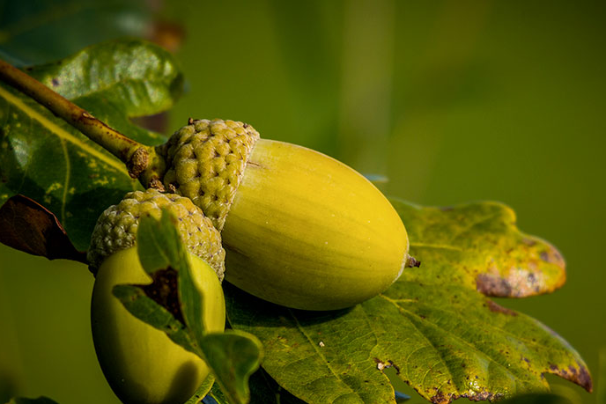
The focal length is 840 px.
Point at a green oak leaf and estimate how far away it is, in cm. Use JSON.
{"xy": [418, 326], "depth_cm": 10.1}
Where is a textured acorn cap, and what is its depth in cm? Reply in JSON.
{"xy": [153, 205], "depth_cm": 9.1}
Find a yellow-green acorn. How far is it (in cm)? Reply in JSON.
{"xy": [287, 215], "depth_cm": 9.2}
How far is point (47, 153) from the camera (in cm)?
10.8
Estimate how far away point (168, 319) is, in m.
0.075
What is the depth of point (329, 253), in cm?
9.2
